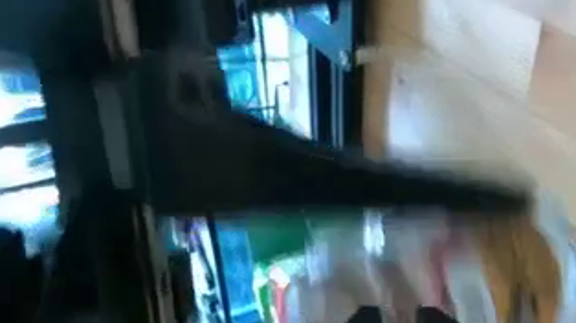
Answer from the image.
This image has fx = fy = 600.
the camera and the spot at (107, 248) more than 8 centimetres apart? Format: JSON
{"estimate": true}
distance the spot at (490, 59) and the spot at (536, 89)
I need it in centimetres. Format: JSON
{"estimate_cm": 4.1}
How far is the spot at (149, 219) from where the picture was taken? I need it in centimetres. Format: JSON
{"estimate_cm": 12.8}
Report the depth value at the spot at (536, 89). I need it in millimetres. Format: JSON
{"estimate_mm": 318}
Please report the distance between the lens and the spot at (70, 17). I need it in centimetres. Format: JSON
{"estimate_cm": 11.7}
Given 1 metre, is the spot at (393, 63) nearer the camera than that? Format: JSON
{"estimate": true}
